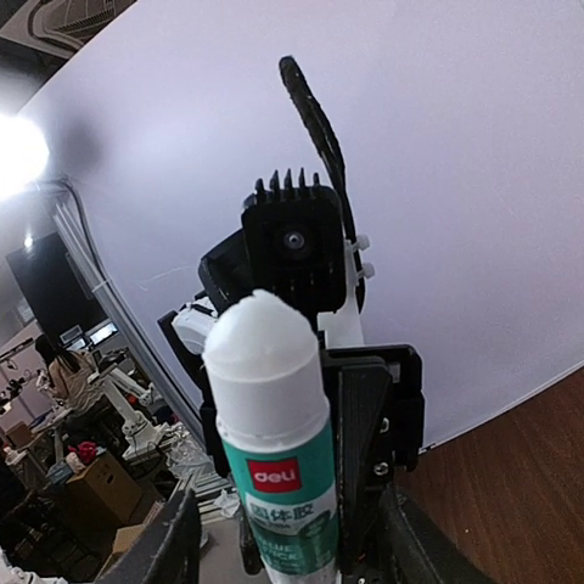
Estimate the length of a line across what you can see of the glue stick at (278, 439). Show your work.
Actual size ≈ 2.1 cm
Edge pixels: (225, 450), (330, 429)
Size in the image = √((330 − 225)² + (450 − 429)²) = 107 px
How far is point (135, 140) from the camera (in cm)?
63.1
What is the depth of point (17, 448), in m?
2.663
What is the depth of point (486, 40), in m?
0.517
